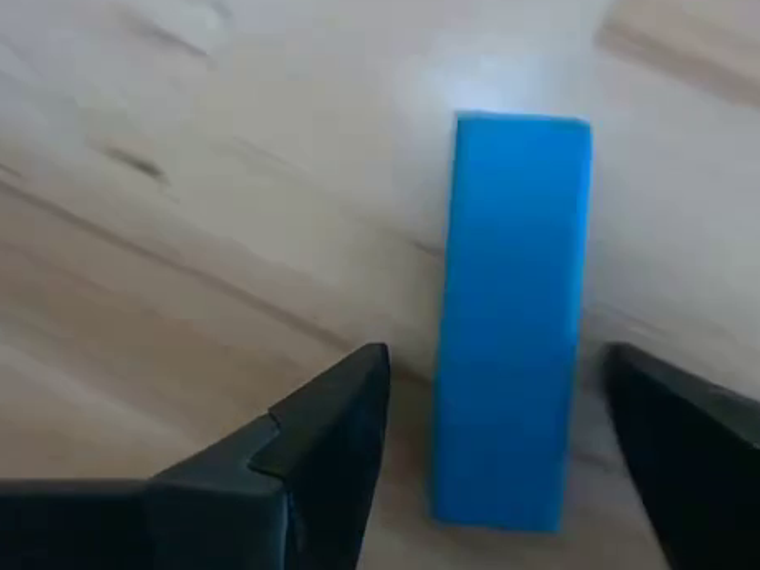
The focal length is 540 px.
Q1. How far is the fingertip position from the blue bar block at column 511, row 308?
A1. 1.6 cm

